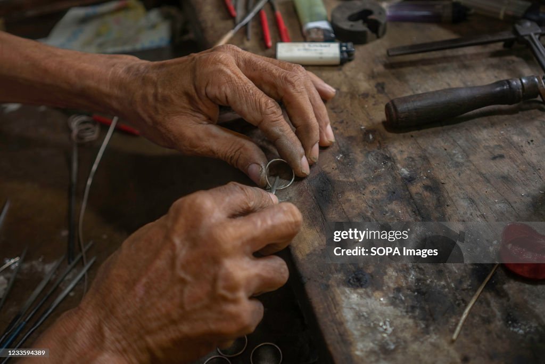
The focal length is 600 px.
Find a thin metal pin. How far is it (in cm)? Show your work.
Location: (472, 302)
Edges: (452, 341), (496, 263)
Size in the image = √((496 - 452)² + (341 - 263)²) = 90 px
True size ≈ 5.3 cm
Distance = focal length × true size / size in the image = 600 × 5.3 / 90 = 35.3 cm
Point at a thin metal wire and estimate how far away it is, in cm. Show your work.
Location: (86, 193)
Edges: (84, 293), (115, 116)
Size in the image = √((115 - 84)² + (293 - 116)²) = 180 px
True size ≈ 18.0 cm
Distance = focal length × true size / size in the image = 600 × 18.0 / 180 = 60.0 cm
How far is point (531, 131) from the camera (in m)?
0.432
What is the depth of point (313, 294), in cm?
36.5
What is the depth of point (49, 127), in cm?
63.8
